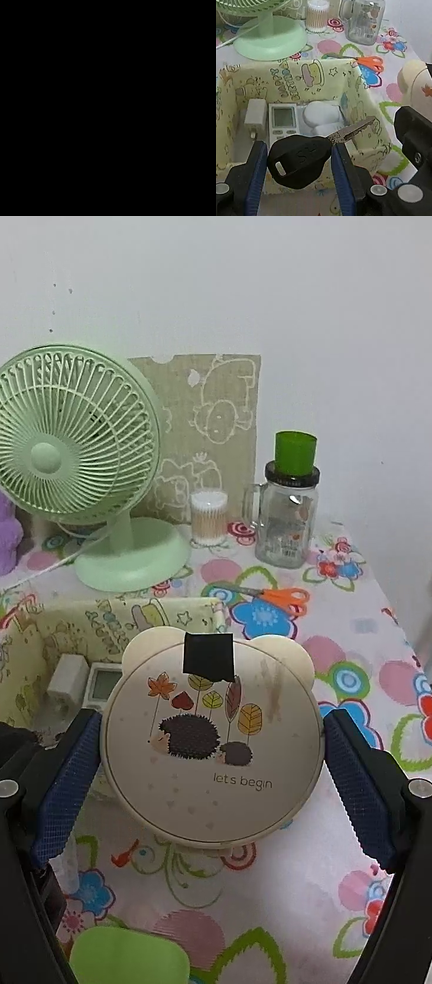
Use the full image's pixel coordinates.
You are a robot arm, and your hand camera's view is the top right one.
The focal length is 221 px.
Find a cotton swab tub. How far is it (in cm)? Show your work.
Location: (318, 16)
Edge pixels: (305, 14), (328, 16)
Apparent span = √((328 − 305)² + (16 − 14)²) = 23 px
Actual span ≈ 5.5 cm
Depth = focal length × actual span ÷ apparent span = 221 × 5.5 ÷ 23 = 52.8 cm
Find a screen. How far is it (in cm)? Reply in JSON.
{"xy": [282, 121], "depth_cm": 31.9}
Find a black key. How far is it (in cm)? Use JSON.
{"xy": [295, 164], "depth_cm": 11.2}
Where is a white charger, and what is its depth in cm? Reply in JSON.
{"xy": [255, 114], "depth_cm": 30.5}
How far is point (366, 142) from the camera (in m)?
0.263
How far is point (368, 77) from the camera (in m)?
0.428
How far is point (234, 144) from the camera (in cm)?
30.8
